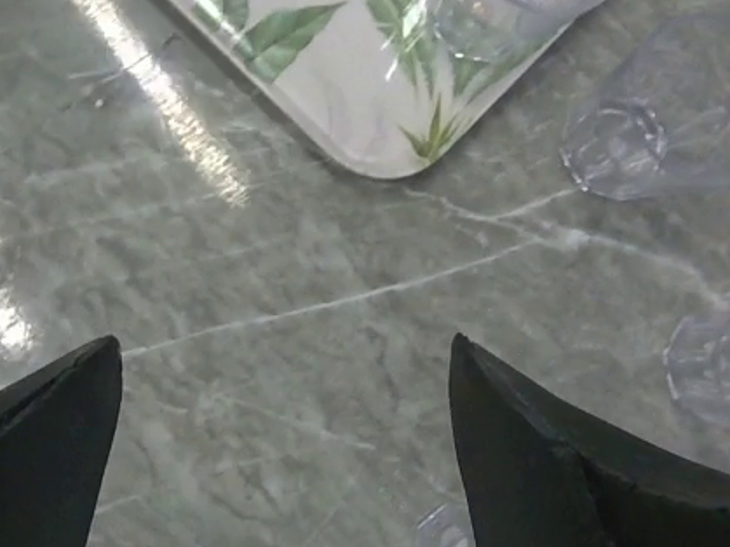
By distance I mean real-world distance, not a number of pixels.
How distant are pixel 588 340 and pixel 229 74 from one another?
0.26 m

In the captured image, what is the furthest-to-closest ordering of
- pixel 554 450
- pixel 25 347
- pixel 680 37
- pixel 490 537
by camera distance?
1. pixel 680 37
2. pixel 25 347
3. pixel 490 537
4. pixel 554 450

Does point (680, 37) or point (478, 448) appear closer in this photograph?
point (478, 448)

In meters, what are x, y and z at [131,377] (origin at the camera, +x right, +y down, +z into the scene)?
(-0.127, 0.056, 0.363)

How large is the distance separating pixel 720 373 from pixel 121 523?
35.5 centimetres

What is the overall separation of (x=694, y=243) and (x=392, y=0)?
0.758ft

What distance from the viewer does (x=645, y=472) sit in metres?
0.08

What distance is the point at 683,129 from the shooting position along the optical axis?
43.3 cm

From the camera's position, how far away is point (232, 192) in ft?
1.25

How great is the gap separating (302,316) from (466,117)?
0.15m

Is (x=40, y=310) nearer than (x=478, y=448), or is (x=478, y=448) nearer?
(x=478, y=448)

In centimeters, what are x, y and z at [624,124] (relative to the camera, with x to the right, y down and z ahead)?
(15.5, -8.9, 42.4)

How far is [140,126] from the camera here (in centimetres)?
37.4

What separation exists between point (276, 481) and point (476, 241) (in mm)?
177

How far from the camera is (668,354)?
418 mm

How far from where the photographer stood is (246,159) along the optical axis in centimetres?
38.3

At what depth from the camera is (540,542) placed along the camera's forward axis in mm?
92

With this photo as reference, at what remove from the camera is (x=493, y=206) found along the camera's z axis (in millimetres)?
407

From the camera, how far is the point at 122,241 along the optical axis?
14.47 inches

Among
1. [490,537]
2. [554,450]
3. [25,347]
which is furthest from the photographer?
[25,347]

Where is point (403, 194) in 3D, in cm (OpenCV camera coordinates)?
(2.1, -4.6, 39.8)

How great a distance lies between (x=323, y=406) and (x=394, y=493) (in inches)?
2.47
